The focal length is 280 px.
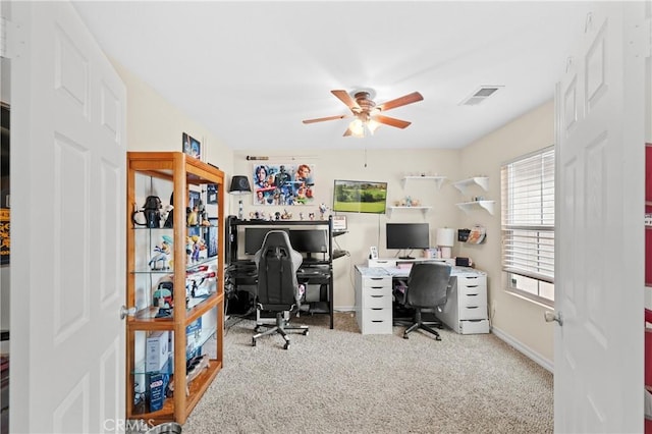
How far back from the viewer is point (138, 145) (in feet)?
6.97

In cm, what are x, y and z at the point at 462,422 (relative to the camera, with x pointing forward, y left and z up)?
(192, -92, -138)

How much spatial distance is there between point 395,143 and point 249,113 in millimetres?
2059

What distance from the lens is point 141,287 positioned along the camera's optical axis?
2020mm

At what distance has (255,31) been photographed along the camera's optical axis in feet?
5.16

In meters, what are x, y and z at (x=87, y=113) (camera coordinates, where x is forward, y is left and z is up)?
(1.00, 0.84, 0.36)

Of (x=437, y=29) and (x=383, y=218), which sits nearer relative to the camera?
(x=437, y=29)

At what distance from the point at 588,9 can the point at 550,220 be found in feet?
5.98

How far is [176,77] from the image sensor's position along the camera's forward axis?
2.10 m

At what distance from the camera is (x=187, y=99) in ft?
8.10

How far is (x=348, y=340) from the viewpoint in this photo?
126 inches

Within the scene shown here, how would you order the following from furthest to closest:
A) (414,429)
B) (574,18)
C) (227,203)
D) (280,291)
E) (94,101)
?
(227,203) > (280,291) > (414,429) > (574,18) > (94,101)

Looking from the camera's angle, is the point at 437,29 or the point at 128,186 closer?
the point at 437,29

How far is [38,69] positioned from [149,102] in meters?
1.74

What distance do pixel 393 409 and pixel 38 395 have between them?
6.64 feet

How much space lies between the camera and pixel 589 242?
2.88ft

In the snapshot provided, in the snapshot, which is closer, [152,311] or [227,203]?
[152,311]

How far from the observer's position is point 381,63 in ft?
6.19

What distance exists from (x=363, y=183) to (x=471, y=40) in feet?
8.80

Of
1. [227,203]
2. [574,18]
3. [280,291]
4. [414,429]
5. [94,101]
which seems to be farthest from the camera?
[227,203]

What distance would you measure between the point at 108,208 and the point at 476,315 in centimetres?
370

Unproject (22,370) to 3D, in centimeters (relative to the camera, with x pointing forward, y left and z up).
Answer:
(68, 73, -37)

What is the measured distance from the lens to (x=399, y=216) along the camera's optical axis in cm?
425
